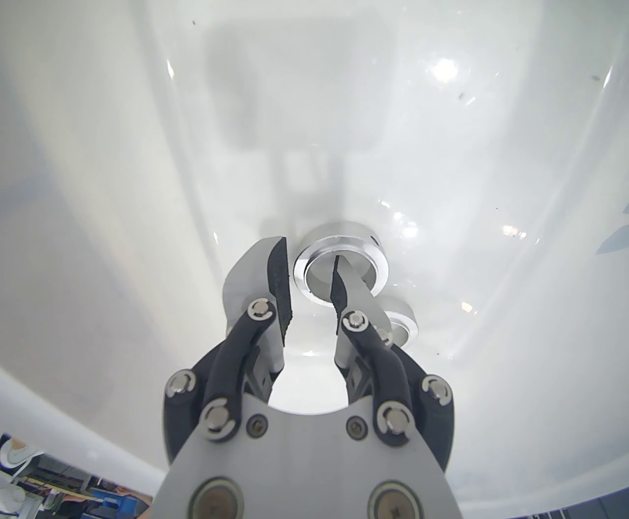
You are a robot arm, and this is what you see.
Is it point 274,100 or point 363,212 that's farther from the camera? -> point 363,212
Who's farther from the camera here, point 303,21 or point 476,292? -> point 476,292
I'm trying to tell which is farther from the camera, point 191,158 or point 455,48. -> point 191,158
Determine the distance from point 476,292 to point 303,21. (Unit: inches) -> 6.4
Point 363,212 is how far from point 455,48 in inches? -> 2.7
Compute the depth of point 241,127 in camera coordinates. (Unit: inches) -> 3.8
